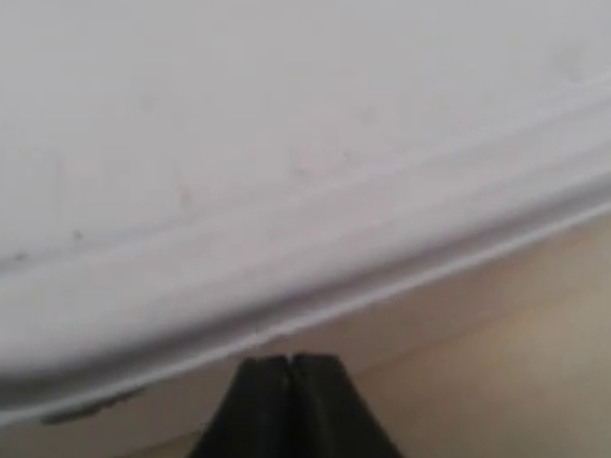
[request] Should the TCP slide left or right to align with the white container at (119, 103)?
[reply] Left.
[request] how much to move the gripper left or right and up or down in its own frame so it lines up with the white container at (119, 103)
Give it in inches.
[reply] 0.9 in to the left and 1.7 in up.
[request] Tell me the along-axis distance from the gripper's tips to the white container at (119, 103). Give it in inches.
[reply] About 0.3 in.
